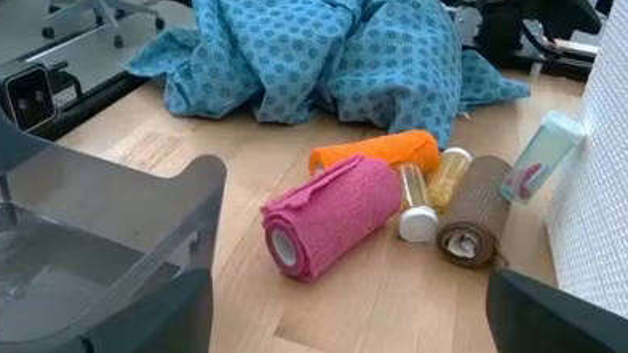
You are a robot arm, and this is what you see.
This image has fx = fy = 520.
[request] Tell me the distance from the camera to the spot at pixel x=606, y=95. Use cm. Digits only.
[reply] 31.7
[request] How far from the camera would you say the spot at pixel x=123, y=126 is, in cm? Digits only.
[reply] 45.1
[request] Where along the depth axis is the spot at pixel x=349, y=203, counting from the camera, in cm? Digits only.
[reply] 31.6
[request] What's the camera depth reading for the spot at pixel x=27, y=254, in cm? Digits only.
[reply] 31.0
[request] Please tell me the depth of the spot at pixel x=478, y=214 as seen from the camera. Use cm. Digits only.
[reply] 32.3
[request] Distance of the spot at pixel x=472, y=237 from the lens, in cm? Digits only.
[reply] 32.2
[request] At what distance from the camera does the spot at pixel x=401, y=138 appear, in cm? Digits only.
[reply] 41.0
